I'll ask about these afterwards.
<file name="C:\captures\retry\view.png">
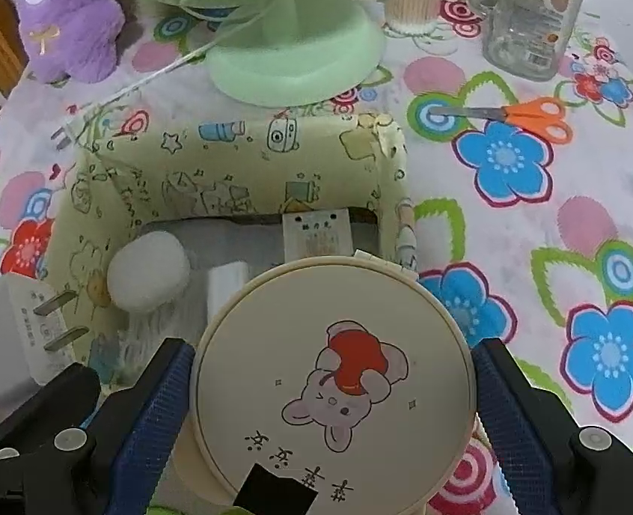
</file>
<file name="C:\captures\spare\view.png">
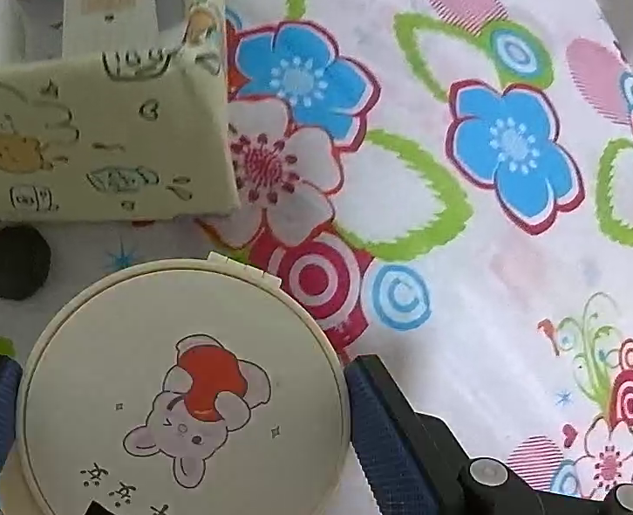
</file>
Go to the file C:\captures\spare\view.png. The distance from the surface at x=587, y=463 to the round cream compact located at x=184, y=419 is 7.5 inches.
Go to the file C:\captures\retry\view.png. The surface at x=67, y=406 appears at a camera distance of 4.6 inches.
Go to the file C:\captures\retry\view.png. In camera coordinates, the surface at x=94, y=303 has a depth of 10.0 inches.
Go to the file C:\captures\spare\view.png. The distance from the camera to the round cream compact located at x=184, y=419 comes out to 4.2 inches.
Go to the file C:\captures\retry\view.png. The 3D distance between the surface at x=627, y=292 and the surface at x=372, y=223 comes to 7.6 inches.
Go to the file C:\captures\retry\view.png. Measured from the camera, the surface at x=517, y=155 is 13.2 inches away.
